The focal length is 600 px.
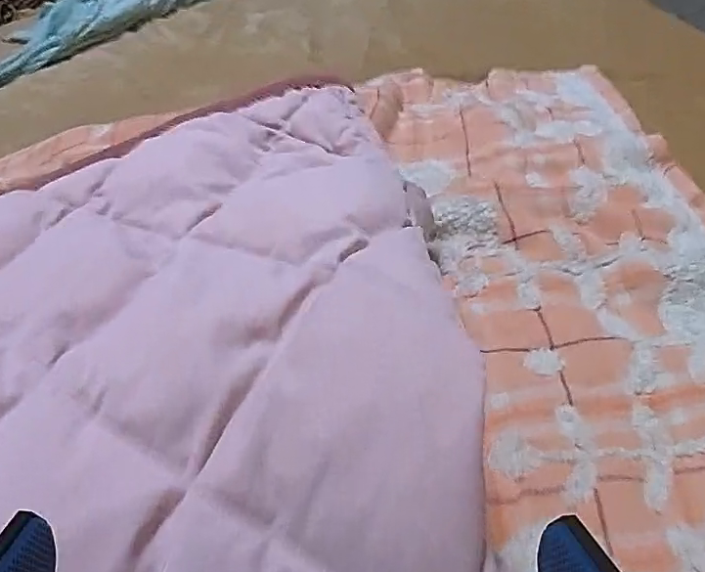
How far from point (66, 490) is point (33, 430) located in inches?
1.01

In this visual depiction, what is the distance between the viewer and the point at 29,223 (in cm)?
23.7

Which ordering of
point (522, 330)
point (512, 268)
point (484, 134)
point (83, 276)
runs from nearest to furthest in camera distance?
point (83, 276)
point (522, 330)
point (512, 268)
point (484, 134)

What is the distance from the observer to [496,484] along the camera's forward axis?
0.214 meters

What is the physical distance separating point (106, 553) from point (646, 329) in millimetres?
249

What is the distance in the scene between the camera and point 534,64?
1.748 ft

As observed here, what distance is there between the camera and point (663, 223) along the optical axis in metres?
0.319

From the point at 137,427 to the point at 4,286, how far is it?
96 millimetres

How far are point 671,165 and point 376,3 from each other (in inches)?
21.76

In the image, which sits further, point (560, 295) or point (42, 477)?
point (560, 295)

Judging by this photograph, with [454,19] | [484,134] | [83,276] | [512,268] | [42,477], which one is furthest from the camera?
[454,19]

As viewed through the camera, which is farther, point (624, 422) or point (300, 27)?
point (300, 27)

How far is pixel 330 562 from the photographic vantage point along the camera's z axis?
0.454 feet

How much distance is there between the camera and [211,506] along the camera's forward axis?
146 mm

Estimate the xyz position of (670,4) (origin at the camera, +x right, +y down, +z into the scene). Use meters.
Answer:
(0.946, -0.851, 1.453)

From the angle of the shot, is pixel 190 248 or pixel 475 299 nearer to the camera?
pixel 190 248

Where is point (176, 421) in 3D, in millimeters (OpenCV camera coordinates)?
(-49, 38, 160)

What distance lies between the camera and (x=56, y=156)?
0.512 metres

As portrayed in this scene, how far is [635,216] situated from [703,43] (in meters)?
0.436

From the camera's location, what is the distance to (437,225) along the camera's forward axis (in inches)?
13.33

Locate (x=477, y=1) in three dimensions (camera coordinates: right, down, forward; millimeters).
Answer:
(174, -387, 737)

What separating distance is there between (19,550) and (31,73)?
3.362 feet

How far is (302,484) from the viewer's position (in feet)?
0.488
